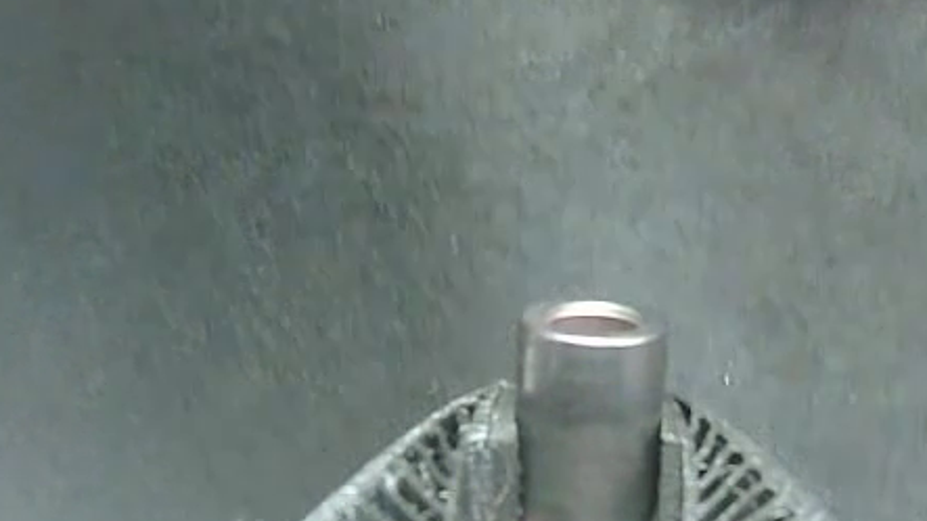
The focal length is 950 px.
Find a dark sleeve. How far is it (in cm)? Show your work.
Position in the image: (589, 452)
Edge pixels: (519, 455), (659, 456)
Size in the image = sqrt((659 - 519)^2 + (456 - 455)^2) = 140 px
Physical size: about 1.8 cm
Distance = focal length * physical size / size in the image = 950 * 1.8 / 140 = 12.2 cm
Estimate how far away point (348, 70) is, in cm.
24.6
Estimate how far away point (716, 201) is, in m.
0.235
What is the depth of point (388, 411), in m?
0.236
